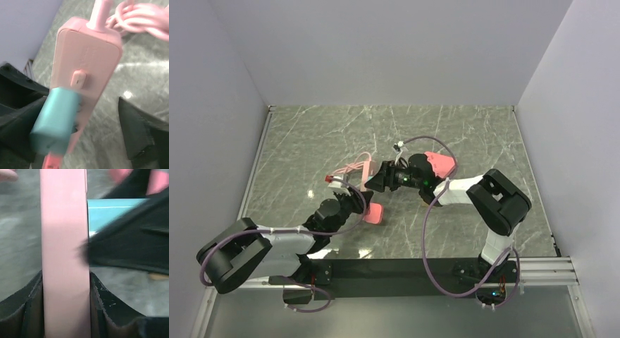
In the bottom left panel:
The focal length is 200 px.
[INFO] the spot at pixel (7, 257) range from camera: 22 cm
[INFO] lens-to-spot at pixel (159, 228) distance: 10 cm
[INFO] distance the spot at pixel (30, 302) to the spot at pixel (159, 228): 7 cm
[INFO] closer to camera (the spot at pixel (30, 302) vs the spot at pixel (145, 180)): the spot at pixel (30, 302)
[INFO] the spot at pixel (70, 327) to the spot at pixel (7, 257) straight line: 14 cm
